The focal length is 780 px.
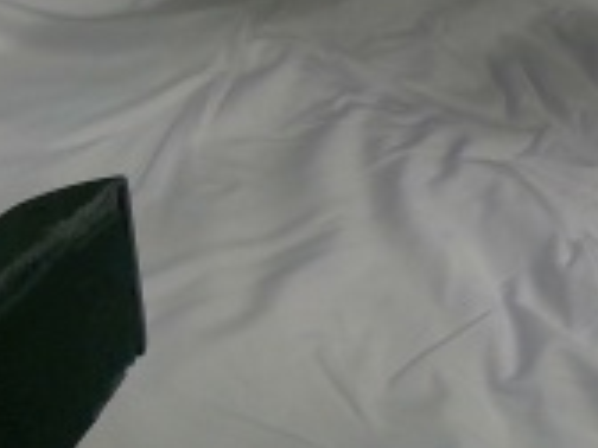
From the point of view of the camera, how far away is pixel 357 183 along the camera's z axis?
244 mm

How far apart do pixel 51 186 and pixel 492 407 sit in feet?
0.47

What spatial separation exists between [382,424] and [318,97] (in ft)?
0.42

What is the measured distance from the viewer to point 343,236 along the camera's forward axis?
22.8cm

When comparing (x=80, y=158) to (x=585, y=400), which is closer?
(x=585, y=400)

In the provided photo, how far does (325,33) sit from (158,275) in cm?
13.2

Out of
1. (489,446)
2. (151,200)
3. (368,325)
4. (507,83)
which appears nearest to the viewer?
(489,446)

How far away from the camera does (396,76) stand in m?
0.28

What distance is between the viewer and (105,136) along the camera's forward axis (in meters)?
0.26

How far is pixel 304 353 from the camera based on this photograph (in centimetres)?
20.0

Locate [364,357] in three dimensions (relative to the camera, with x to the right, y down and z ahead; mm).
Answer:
(17, 33, 199)

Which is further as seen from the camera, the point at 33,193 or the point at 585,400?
the point at 33,193

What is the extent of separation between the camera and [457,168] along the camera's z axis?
246mm

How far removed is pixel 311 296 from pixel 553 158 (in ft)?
0.32

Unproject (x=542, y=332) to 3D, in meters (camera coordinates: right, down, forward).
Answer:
(0.064, 0.029, 0.197)

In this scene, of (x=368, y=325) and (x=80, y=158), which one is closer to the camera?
(x=368, y=325)

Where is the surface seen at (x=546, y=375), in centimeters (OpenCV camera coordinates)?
(6.2, 3.8, 19.0)

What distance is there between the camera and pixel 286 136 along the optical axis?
261 mm

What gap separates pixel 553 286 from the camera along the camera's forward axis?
0.675 feet

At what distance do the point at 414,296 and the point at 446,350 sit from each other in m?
0.02

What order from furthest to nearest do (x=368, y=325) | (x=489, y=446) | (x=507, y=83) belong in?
(x=507, y=83) > (x=368, y=325) > (x=489, y=446)

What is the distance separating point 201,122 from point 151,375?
98 mm

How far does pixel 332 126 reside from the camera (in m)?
0.26
